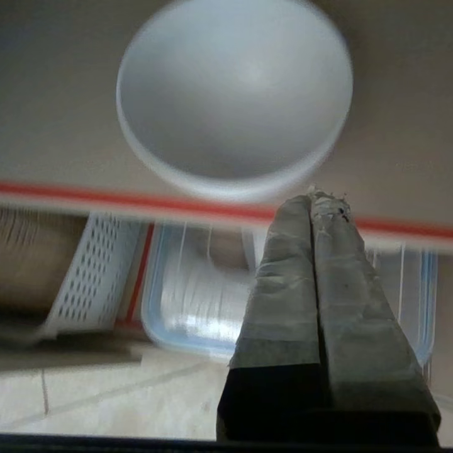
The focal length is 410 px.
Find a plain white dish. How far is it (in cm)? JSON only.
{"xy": [233, 95], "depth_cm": 25.7}
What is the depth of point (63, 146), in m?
0.267
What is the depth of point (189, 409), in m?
0.681
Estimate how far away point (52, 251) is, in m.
0.458
